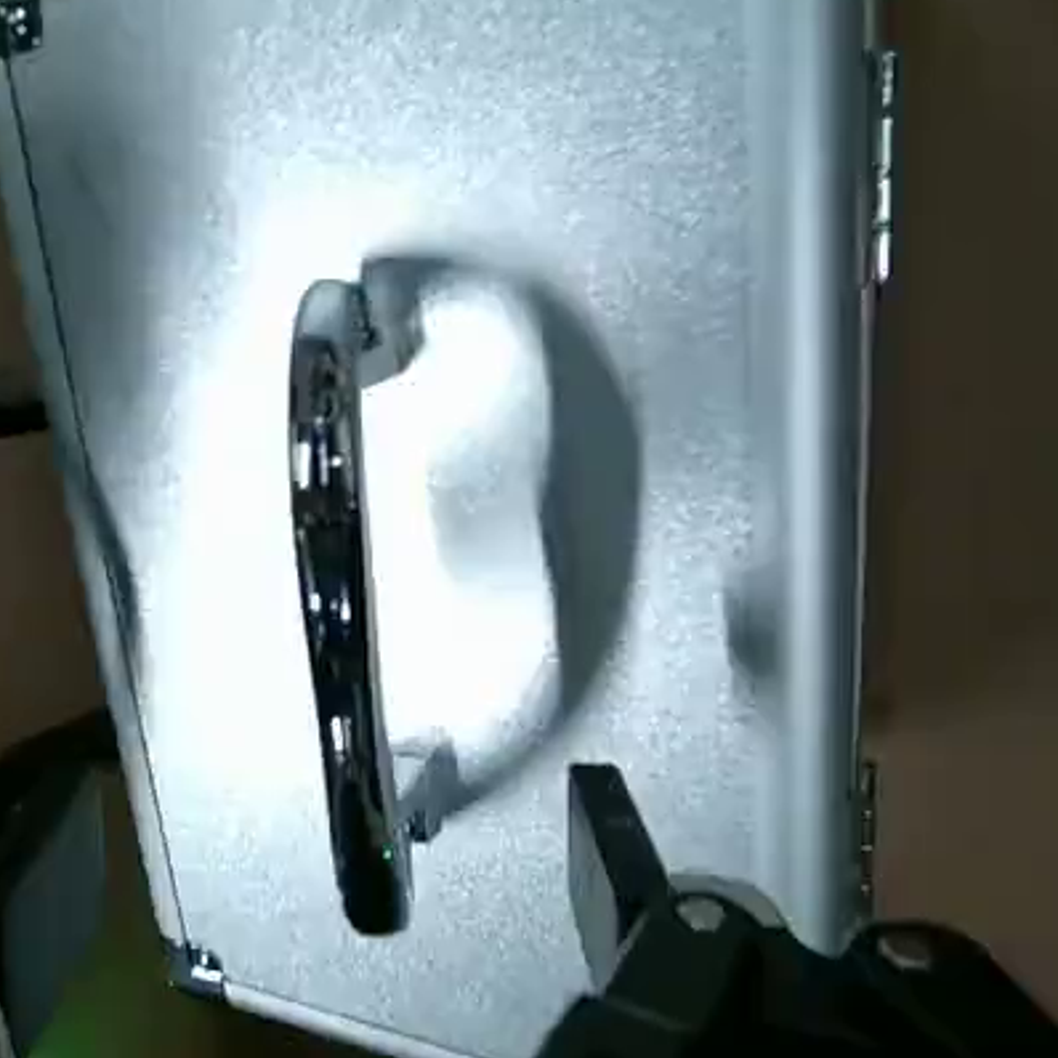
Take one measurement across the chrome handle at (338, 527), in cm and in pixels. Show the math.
Physical size ≈ 10.6 cm
Edges: (318, 283), (374, 937)
Size in pixels = √((374 − 318)² + (937 − 283)²) = 656 px
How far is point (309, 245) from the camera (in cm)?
17.9
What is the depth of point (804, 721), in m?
0.171
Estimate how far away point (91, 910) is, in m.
0.138
